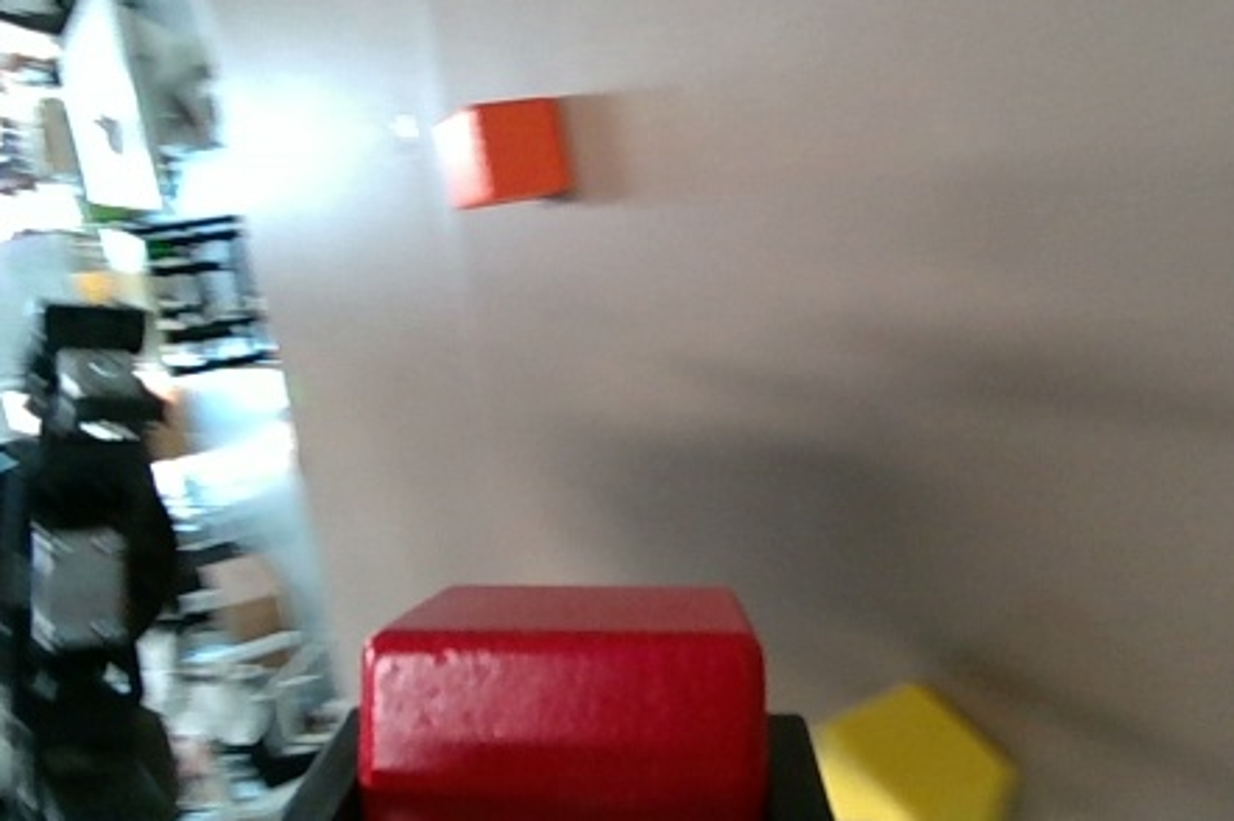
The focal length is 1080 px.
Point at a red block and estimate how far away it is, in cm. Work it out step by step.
Position in the image: (565, 738)
Endpoints: (364, 814), (763, 814)
Size in pixels = 763 − 364 = 399 px
Actual size ≈ 4.9 cm
Depth = focal length × actual size / size in pixels = 1080 × 4.9 / 399 = 13.3 cm
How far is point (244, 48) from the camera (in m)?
1.150
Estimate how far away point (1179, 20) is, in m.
0.267
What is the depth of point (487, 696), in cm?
13.5
